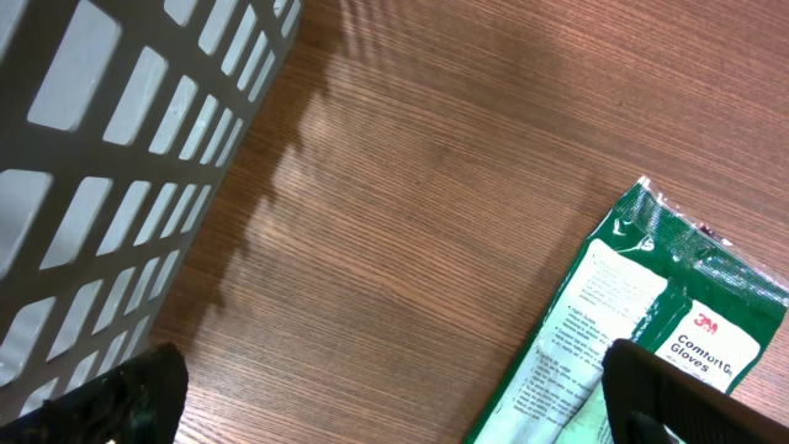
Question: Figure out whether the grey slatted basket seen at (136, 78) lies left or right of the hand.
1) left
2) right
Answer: 1

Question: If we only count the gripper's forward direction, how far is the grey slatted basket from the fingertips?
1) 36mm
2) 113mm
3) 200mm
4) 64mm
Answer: 1

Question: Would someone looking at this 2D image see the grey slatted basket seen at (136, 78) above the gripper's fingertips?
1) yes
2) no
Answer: 1

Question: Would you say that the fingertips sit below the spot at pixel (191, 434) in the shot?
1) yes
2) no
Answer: 2

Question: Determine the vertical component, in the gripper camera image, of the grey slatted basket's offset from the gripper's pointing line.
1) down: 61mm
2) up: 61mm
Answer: 2

